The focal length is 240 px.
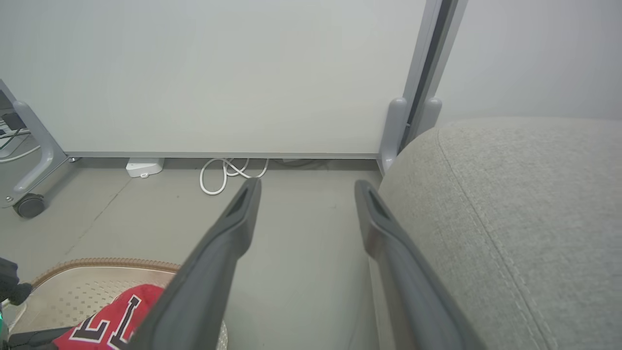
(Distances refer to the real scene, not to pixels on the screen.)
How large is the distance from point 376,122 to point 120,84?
0.61m

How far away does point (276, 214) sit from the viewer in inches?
23.55

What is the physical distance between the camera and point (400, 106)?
21.66 inches

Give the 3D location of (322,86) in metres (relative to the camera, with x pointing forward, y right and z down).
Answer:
(0.527, 0.031, -0.193)

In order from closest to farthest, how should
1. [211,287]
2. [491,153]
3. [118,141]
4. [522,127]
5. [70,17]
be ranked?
[211,287], [491,153], [522,127], [70,17], [118,141]

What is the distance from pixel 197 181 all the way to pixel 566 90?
95.4 cm

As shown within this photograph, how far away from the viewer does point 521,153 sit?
0.20 metres

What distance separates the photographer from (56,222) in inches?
22.45

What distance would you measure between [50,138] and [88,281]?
54.6 centimetres

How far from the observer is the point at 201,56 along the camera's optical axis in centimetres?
48.8

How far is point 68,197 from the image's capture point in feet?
2.09

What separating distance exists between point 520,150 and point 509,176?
39mm

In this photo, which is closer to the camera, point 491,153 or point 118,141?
point 491,153

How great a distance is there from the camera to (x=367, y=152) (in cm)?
65.1

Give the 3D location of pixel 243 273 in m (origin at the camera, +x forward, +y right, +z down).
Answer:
(0.486, -0.136, 0.206)

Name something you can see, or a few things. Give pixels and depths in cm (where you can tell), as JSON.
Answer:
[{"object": "coiled white cable", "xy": [228, 173]}, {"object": "castor leg", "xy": [29, 204]}, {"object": "small white box", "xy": [143, 168], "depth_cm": 69.1}]

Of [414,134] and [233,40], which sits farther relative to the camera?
[414,134]

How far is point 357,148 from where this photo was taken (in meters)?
0.64
